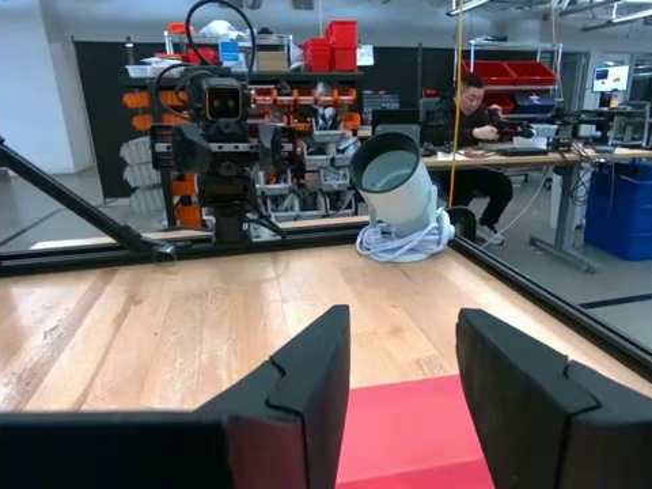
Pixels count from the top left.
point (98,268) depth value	70.4 cm.
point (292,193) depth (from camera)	230.8 cm.
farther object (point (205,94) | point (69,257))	Point (69,257).
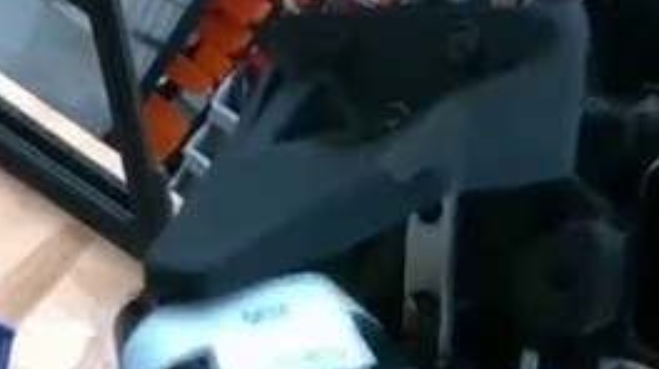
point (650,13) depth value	21.3 cm.
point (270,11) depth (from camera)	241.1 cm.
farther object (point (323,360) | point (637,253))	Point (637,253).
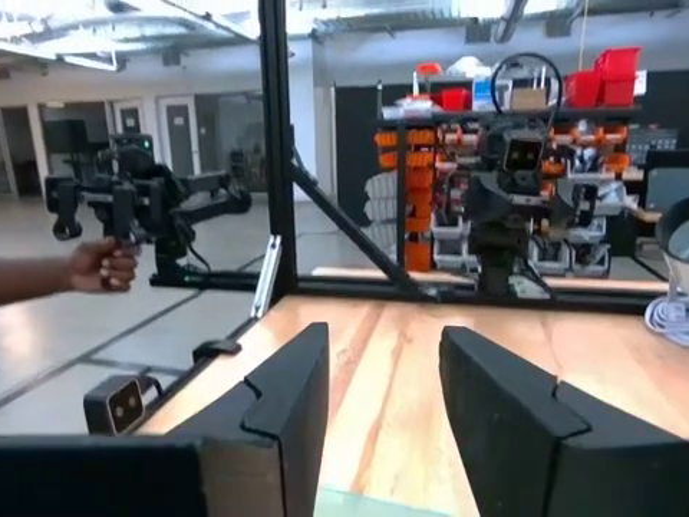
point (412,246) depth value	277.9 cm.
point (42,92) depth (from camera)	486.8 cm.
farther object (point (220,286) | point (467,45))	Point (467,45).
